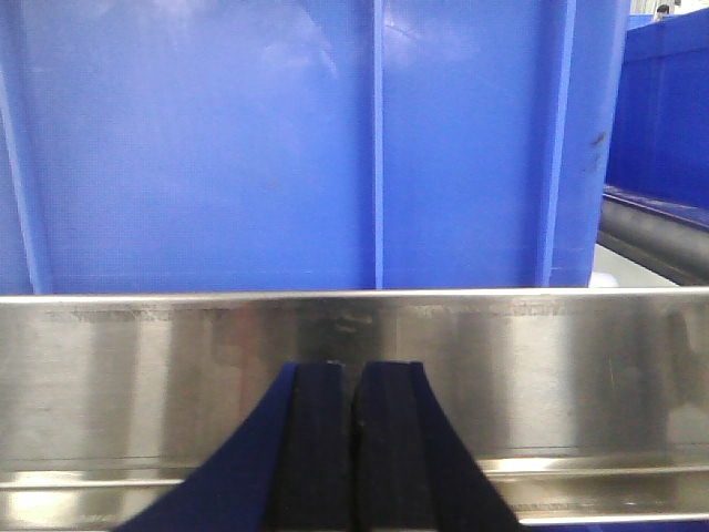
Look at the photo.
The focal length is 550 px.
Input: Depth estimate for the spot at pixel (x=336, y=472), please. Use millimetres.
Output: roughly 77 millimeters
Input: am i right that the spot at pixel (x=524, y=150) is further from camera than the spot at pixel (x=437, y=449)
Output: yes
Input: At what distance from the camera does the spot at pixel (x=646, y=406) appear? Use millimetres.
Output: roughly 218 millimeters
